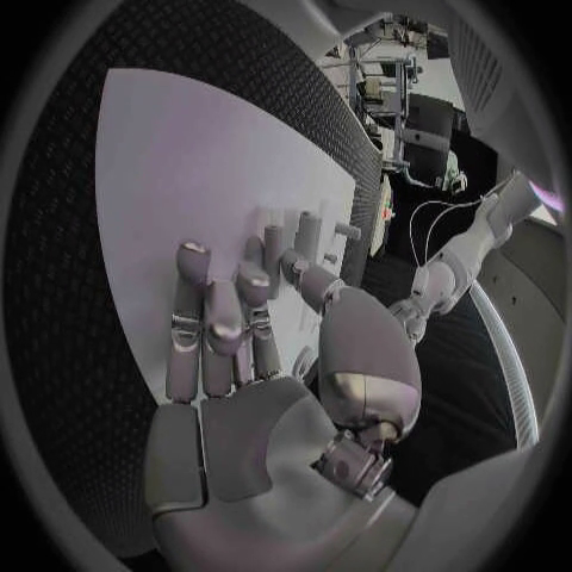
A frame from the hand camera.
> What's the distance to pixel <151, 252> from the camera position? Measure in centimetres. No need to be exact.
7 centimetres
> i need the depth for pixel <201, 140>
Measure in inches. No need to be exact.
3 inches
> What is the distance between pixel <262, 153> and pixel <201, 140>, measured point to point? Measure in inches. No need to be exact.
2 inches
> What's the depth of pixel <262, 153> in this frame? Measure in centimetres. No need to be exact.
11 centimetres
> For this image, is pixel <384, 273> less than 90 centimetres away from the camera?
no
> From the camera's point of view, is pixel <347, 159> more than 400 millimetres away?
no
